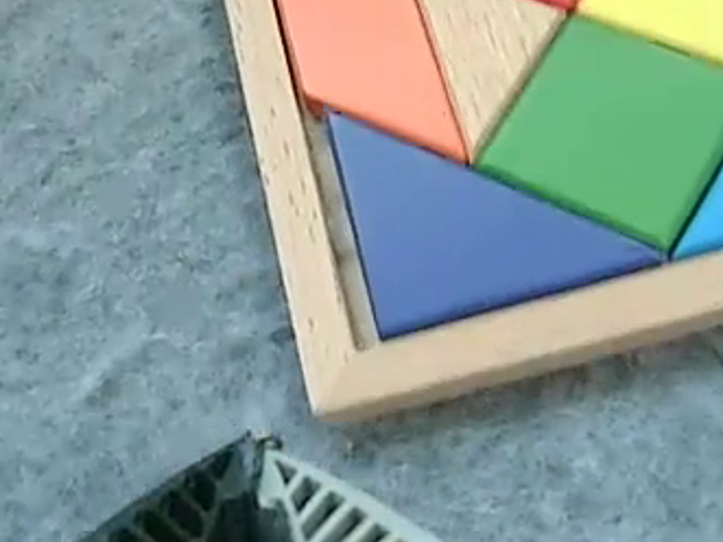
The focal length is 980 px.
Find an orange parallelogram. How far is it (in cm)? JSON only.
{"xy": [361, 27], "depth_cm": 18.7}
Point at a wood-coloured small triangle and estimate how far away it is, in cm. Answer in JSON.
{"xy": [481, 46], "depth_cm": 18.0}
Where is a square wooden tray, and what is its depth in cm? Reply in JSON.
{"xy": [525, 350], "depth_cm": 15.9}
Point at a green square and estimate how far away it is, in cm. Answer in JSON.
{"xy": [623, 125], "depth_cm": 16.7}
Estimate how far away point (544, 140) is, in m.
0.170
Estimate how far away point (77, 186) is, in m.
0.201
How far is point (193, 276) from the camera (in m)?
0.187
